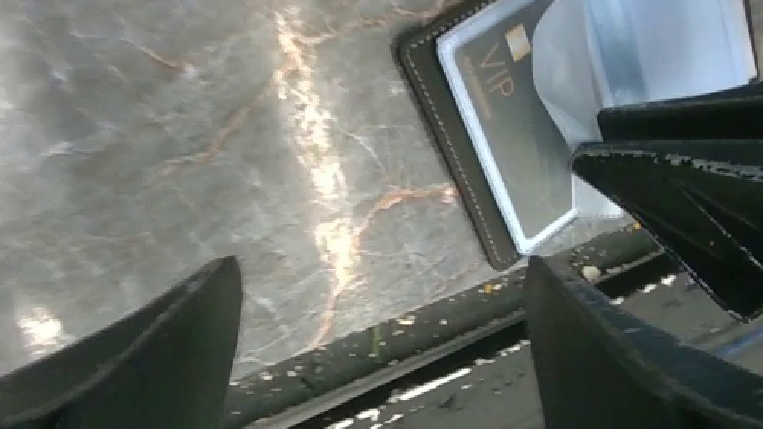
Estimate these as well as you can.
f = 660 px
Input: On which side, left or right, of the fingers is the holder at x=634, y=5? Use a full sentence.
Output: To grasp the holder at x=634, y=5, the jaws have to slide right.
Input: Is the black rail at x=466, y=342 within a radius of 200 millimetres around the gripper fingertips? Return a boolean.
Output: true
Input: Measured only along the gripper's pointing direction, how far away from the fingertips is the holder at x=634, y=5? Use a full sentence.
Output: The axial distance from the jaws to the holder at x=634, y=5 is 0.136 metres.
